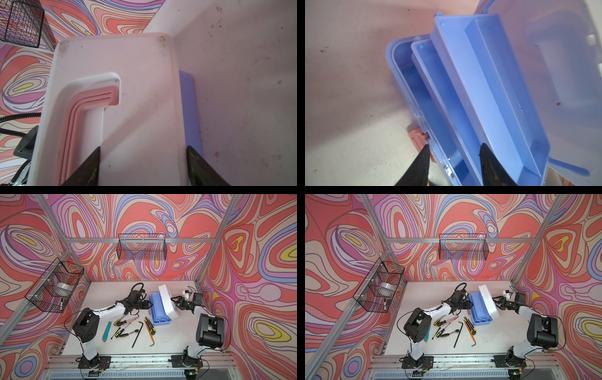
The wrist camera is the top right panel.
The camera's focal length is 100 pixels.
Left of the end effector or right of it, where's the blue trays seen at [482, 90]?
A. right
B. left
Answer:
A
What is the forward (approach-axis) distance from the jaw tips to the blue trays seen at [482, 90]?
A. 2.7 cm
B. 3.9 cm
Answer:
B
